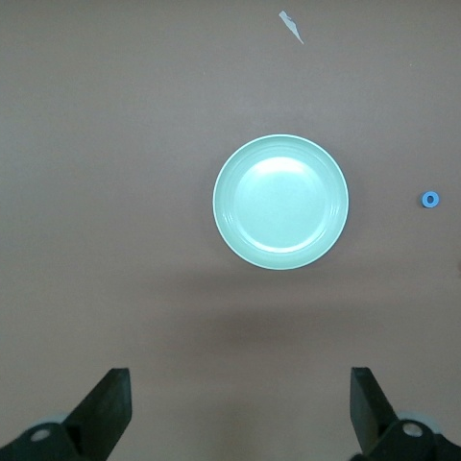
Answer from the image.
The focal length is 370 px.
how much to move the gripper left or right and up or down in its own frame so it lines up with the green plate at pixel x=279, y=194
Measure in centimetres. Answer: 3.2 centimetres to the right / 8.7 centimetres up
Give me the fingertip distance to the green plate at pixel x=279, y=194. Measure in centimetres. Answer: 41.9 centimetres
